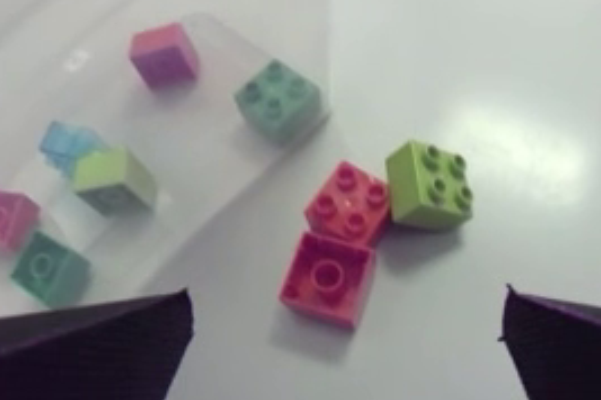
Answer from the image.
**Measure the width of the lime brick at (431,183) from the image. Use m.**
Around 0.035m, I'd say.

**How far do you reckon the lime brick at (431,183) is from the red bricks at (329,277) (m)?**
Just about 0.058m.

